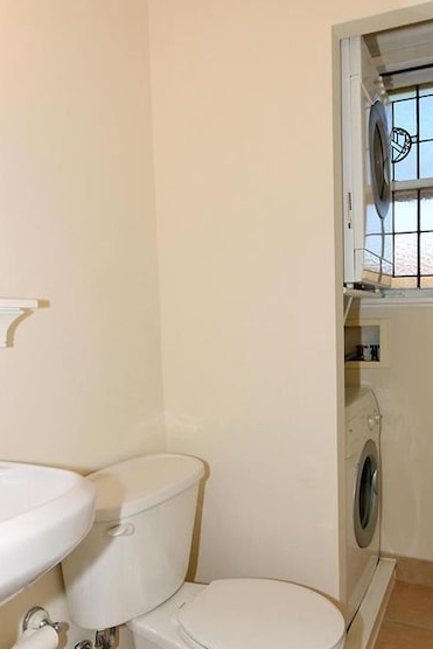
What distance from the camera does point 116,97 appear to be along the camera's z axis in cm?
183

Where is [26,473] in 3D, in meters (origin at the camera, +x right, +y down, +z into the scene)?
(-0.37, 0.30, 1.06)

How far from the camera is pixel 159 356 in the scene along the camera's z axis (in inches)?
77.8

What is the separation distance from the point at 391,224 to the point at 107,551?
75.9 inches

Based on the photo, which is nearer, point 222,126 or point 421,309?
point 222,126

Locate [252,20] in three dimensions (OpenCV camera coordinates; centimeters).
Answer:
(12, -94, 182)

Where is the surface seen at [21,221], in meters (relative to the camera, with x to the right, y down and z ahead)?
(-0.50, -0.26, 1.46)

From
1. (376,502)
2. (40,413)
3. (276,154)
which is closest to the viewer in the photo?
(40,413)

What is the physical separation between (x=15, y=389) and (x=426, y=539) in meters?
1.99

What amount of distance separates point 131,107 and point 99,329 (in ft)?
2.49

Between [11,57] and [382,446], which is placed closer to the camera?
[11,57]

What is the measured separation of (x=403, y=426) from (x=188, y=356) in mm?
1171

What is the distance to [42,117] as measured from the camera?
155cm

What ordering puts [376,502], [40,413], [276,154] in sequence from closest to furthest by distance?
[40,413] < [276,154] < [376,502]

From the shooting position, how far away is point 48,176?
1.55 m

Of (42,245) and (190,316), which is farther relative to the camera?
(190,316)

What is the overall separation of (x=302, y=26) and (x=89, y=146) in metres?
0.74

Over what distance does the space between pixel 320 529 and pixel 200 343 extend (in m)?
0.76

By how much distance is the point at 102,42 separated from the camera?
5.87 feet

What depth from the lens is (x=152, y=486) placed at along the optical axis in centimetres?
150

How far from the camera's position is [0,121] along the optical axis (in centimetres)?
143

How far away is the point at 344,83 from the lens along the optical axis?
5.92ft

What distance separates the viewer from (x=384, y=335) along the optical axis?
251 centimetres
